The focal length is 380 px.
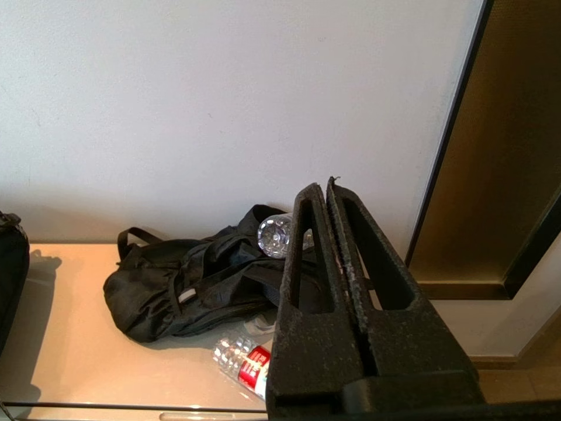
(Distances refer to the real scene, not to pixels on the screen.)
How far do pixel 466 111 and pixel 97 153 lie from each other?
0.69 m

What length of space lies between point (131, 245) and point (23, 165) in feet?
0.88

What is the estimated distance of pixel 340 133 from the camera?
0.69 m

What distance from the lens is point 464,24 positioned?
0.55m

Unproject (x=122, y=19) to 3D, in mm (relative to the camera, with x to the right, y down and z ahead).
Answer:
(-236, -284, 552)

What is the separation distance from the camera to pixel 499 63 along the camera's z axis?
60.3 centimetres

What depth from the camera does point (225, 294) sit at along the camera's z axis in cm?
65.4

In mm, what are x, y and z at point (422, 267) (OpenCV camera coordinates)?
(392, 158, 1043)

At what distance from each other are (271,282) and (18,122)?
0.55 meters

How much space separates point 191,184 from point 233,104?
0.688 feet

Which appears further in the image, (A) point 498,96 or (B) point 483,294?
(B) point 483,294

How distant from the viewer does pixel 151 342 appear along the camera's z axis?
724mm

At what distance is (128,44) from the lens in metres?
0.58

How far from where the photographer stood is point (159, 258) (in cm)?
78.6

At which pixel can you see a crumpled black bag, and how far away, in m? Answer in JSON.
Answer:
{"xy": [186, 287], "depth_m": 0.706}

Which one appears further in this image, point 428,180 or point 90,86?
point 428,180

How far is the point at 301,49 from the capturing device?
1.911ft

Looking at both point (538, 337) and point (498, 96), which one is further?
point (538, 337)
